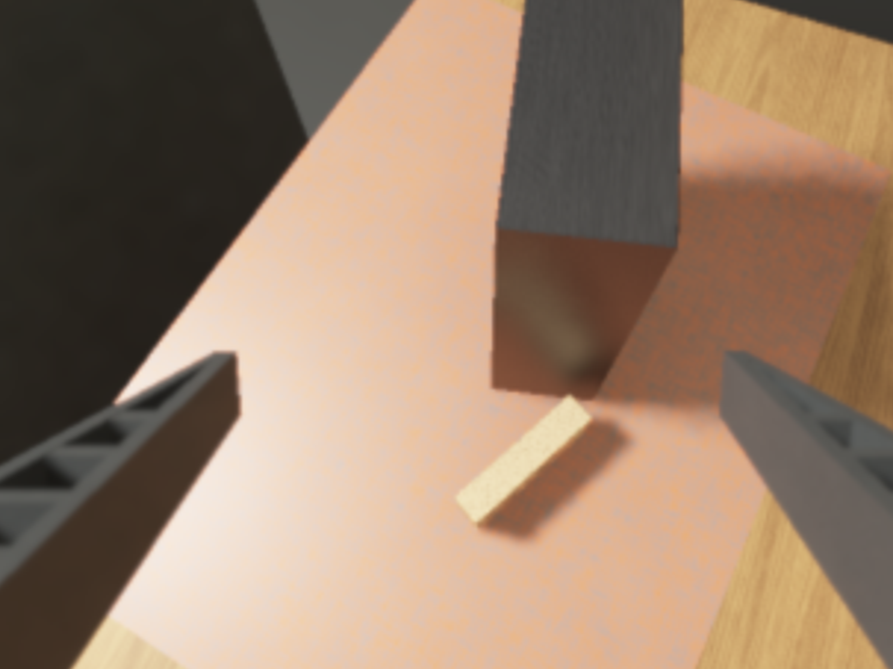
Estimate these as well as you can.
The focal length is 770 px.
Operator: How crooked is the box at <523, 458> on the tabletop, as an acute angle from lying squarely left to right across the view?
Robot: 40°
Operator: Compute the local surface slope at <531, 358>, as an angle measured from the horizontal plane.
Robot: 90°
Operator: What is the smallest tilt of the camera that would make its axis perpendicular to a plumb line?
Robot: 72°
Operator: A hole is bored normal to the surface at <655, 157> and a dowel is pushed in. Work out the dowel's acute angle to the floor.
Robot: 90°
